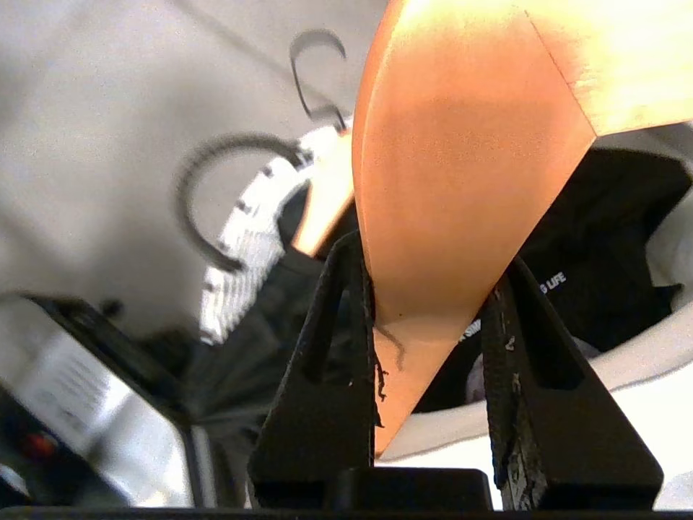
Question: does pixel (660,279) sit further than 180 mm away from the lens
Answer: yes

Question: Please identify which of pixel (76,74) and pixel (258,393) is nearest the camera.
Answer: pixel (258,393)

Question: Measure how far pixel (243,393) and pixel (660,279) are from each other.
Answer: 338 mm

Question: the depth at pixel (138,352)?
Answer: 577 mm

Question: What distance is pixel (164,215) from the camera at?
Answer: 788 mm

